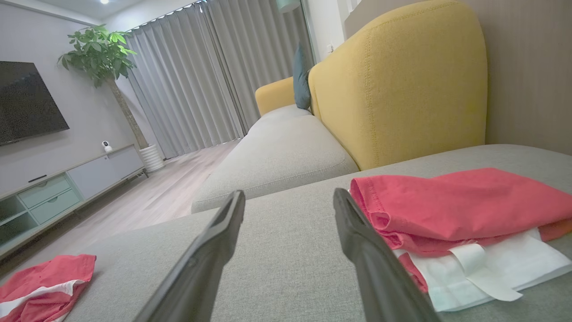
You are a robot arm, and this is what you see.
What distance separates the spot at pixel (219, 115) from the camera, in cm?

369.8

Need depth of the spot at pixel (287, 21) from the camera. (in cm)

321.0

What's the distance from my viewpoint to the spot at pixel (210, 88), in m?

3.542

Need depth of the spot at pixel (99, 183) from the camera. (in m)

2.242

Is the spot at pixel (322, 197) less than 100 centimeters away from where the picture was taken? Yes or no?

Yes

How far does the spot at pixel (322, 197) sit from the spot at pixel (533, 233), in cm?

26.6

